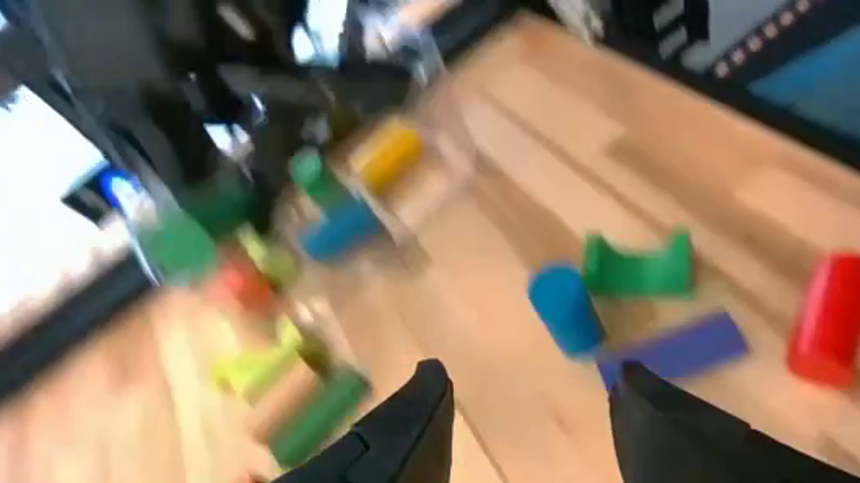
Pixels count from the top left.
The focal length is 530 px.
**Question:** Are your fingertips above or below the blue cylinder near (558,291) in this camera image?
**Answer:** below

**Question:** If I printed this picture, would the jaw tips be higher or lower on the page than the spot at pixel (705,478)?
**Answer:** higher

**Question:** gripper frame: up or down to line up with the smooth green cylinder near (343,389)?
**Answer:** down

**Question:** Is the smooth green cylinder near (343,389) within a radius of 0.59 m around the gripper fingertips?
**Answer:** yes

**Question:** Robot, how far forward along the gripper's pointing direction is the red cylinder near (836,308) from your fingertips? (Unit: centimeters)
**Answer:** about 13.4 cm

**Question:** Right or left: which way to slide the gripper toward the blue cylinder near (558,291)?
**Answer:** right

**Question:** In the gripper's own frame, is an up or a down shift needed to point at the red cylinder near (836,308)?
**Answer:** down

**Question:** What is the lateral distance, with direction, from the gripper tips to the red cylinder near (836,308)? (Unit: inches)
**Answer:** 6.2 in to the right

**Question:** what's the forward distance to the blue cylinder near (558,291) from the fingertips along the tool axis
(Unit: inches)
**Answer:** about 6.3 in

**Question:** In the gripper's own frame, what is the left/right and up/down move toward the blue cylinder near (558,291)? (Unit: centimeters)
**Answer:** 2.9 cm to the right, 3.4 cm down

